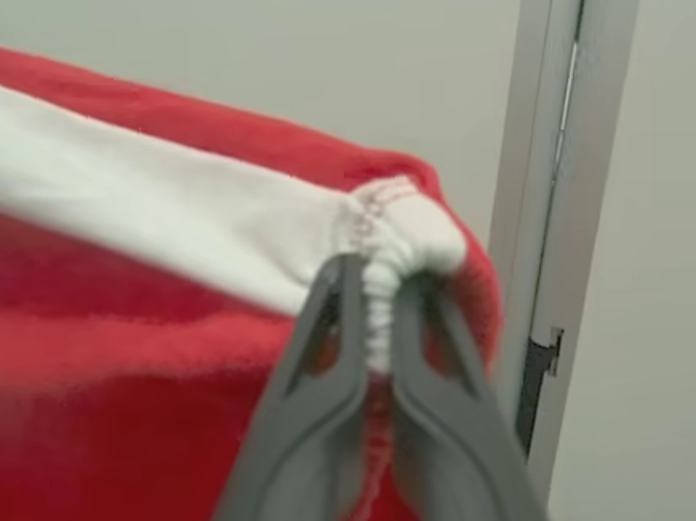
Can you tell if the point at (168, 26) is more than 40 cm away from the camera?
Yes.
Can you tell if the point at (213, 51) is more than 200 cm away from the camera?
No.
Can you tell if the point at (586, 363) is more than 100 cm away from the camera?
No.
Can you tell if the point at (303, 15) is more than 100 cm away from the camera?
No.
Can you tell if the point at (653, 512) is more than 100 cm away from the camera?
No.
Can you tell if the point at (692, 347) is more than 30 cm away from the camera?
Yes.
